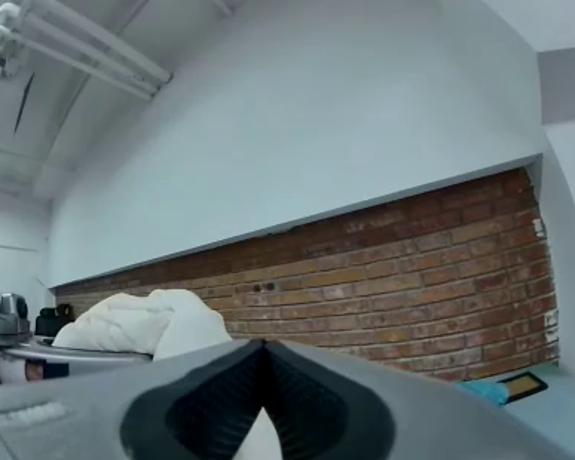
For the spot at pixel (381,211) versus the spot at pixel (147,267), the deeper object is the spot at pixel (147,267).
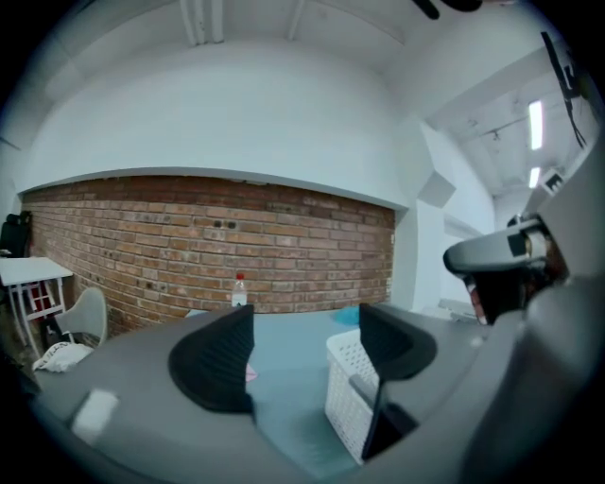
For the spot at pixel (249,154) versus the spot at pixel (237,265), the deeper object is the spot at pixel (237,265).
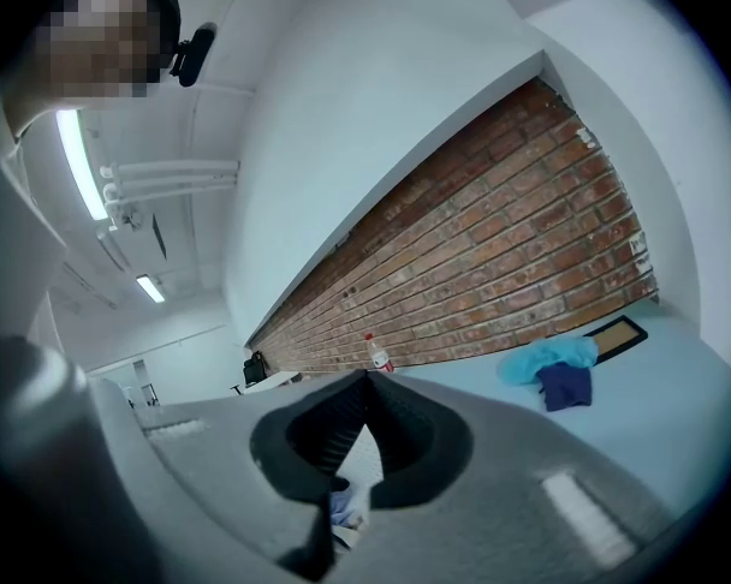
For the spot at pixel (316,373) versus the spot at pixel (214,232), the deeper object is the spot at pixel (214,232).
